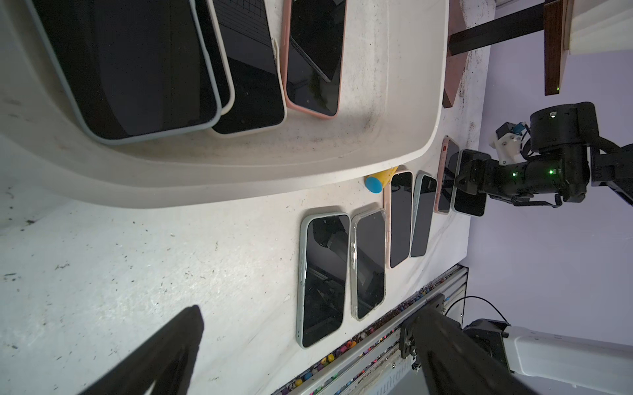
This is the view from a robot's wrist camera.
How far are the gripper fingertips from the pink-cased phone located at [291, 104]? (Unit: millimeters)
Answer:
180
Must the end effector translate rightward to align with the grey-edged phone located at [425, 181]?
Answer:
yes
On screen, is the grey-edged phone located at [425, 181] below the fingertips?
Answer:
no
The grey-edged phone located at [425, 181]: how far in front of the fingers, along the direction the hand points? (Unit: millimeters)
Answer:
329
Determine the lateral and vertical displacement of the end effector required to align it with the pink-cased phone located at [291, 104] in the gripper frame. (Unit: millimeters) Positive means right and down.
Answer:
(-19, -63)
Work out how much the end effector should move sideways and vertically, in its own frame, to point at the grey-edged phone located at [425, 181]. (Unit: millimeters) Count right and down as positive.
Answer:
(220, 84)
